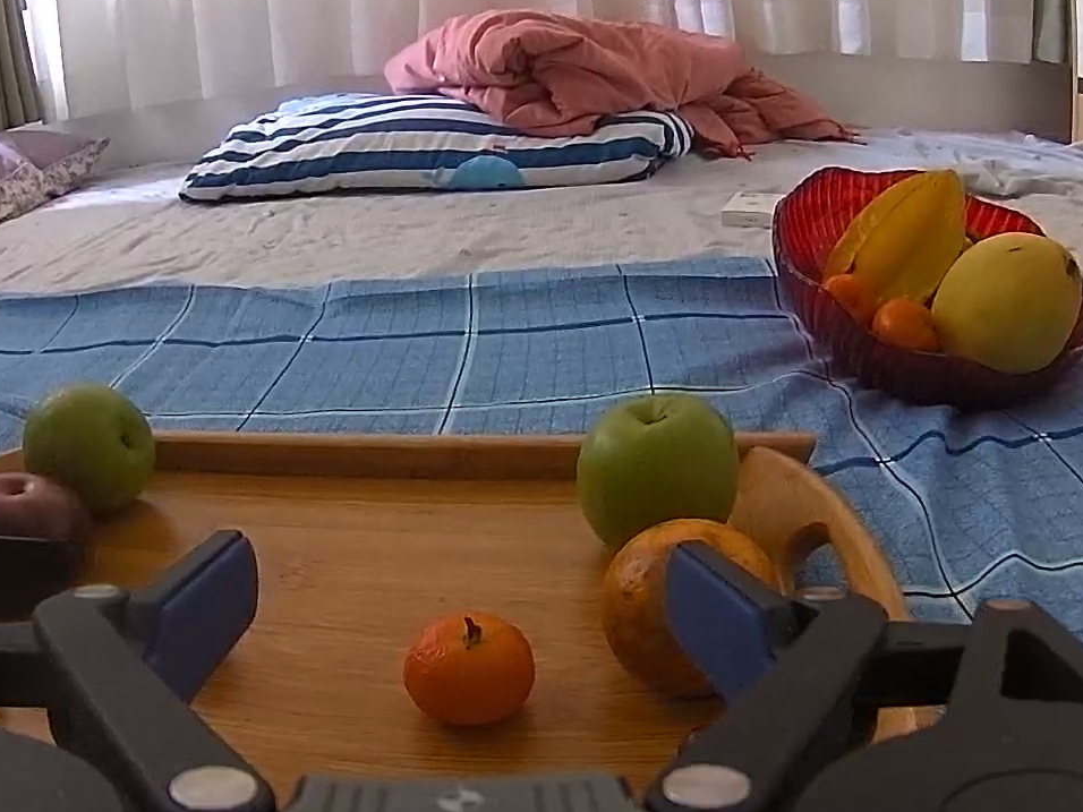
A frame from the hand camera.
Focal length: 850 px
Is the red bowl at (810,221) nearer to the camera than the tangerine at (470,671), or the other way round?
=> The tangerine.
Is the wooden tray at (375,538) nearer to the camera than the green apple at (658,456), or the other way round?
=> The green apple.
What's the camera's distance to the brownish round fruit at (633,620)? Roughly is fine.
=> 8 in.
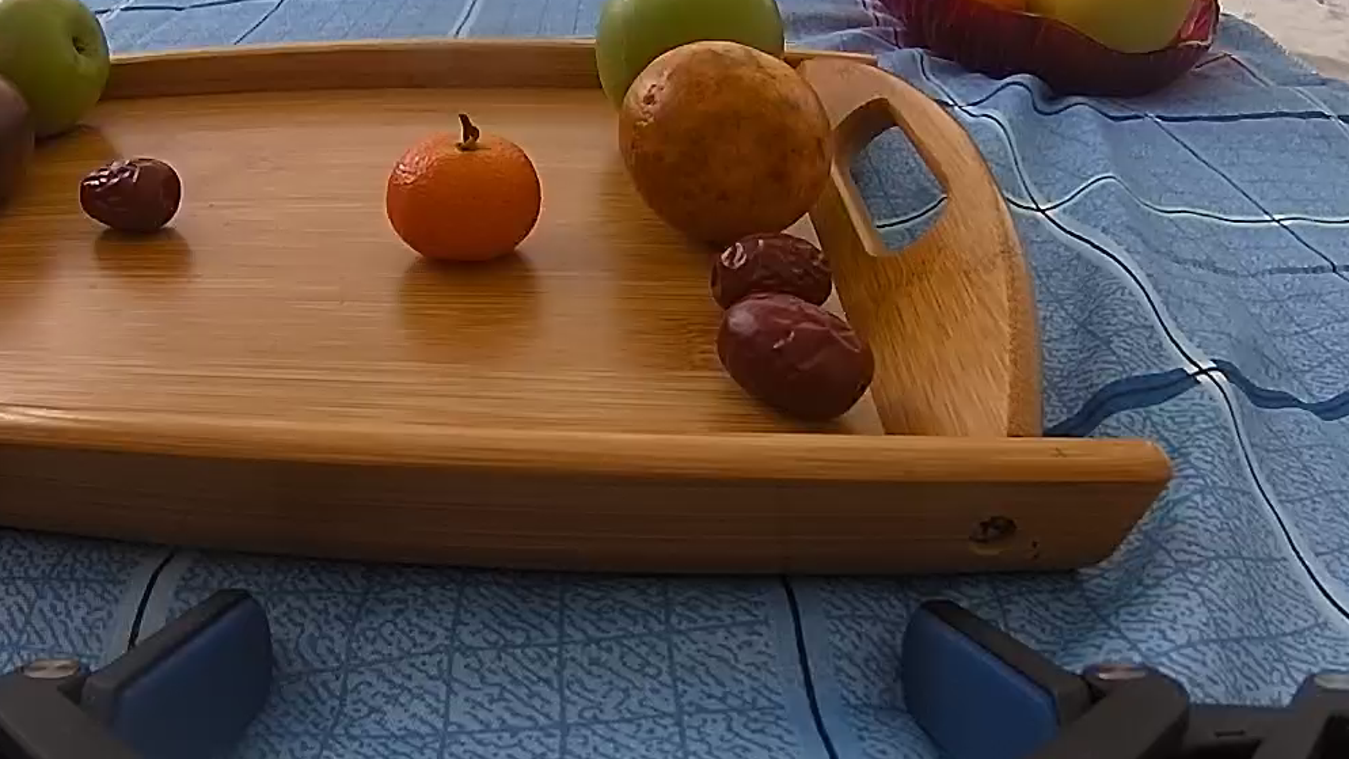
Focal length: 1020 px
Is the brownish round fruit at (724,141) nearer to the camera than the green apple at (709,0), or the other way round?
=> The brownish round fruit.
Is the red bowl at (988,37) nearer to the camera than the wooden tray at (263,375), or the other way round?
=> The wooden tray.
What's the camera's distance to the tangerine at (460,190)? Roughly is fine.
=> 9 in.
